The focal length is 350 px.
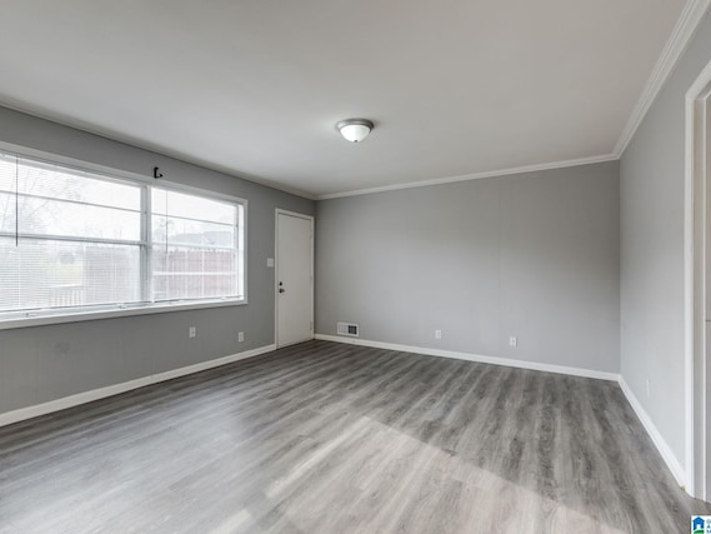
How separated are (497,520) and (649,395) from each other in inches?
77.4

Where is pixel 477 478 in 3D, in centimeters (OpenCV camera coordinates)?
(75, 130, 219)

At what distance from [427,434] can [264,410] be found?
144 cm

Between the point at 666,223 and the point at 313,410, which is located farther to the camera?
the point at 313,410

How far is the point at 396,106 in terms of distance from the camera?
116 inches

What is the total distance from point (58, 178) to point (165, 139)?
3.38ft

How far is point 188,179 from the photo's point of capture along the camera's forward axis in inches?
166

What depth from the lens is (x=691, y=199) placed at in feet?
6.69

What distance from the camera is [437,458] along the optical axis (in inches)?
94.7

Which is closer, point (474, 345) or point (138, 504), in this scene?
point (138, 504)

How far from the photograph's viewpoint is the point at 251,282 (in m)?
5.08

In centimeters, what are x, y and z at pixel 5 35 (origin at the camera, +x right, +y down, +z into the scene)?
(-206, -136, 194)

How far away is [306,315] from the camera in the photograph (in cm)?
621

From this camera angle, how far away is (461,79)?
8.30 feet

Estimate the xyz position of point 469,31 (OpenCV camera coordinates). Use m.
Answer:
(0.64, -1.34, 2.02)

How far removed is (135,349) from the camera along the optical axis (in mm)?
3620

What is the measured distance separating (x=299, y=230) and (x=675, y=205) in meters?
4.80

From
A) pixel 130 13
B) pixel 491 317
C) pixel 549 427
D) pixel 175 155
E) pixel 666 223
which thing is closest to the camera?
pixel 130 13

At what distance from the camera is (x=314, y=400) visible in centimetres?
339

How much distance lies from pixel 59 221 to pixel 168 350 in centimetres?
173

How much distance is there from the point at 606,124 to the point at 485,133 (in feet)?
3.47

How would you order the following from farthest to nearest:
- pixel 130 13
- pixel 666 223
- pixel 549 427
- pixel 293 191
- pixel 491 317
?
pixel 293 191 > pixel 491 317 > pixel 549 427 > pixel 666 223 > pixel 130 13

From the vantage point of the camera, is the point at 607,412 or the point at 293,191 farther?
the point at 293,191
